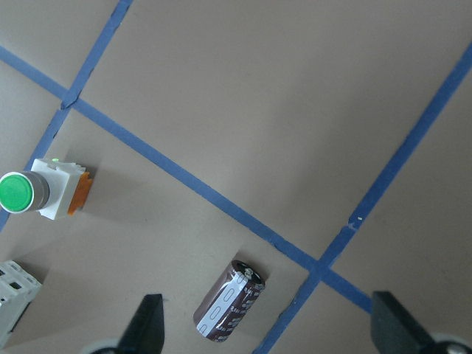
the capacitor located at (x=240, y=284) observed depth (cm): 23
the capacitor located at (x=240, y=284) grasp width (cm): 3
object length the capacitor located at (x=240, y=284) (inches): 2
